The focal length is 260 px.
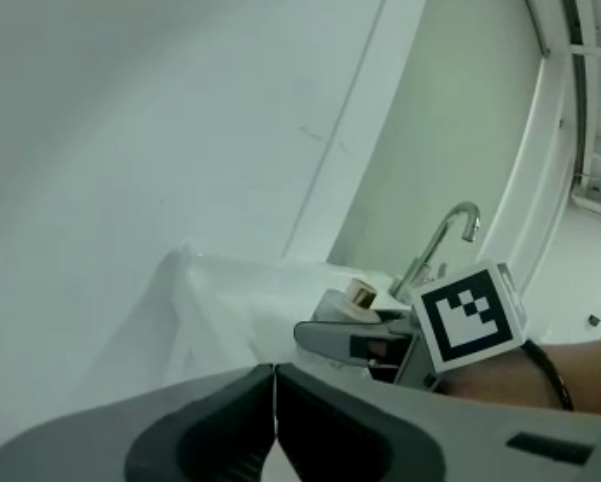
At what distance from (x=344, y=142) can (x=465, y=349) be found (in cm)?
32.9

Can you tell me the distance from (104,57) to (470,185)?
132.6 cm

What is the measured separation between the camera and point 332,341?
0.229 m

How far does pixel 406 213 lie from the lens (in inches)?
32.71

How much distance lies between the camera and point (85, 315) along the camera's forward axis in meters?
0.274

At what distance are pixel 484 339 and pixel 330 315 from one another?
14.1 cm

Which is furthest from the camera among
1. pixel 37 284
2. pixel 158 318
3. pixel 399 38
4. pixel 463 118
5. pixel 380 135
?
pixel 463 118

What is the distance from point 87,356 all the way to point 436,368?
43.6 centimetres

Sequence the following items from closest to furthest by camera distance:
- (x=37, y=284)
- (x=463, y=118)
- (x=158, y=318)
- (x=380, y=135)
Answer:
1. (x=37, y=284)
2. (x=158, y=318)
3. (x=380, y=135)
4. (x=463, y=118)

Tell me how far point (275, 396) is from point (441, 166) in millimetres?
978

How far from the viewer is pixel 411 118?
68.0cm

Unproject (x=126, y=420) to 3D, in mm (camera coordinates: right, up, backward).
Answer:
(-49, -53, -57)

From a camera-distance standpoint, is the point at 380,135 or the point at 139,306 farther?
the point at 380,135

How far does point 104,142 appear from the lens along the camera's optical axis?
0.223 metres

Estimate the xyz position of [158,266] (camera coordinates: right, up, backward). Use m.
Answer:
(-0.185, -0.035, -0.309)

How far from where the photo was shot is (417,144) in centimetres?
73.4

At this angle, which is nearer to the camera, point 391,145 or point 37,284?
point 37,284

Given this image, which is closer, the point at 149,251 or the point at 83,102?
the point at 83,102

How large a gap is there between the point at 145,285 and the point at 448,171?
40.13 inches

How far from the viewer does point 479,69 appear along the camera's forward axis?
0.817 meters

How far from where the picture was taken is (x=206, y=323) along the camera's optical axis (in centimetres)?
22.9

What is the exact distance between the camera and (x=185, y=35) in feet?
0.736

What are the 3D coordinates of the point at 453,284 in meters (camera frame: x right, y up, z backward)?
(0.115, -0.032, -0.183)
